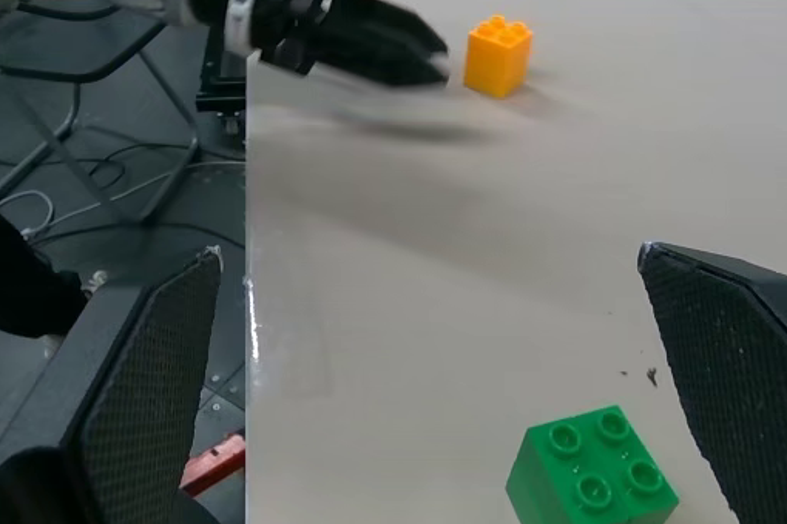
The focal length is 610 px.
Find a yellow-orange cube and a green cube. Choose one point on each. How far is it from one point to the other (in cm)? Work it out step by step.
Yellow-orange cube: pixel (499, 45), depth ≈ 36.7 cm
Green cube: pixel (591, 498), depth ≈ 16.4 cm
Offset across the image ≈ 17.5 cm
Depth offset = 36.7 − 16.4 = 20.3 cm
Total distance = √(offset across the image² + depth offset²) = √(17.5² + 20.3²) = 26.8 cm
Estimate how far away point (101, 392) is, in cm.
6.1
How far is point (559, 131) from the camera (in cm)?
35.4
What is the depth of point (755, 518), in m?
0.073
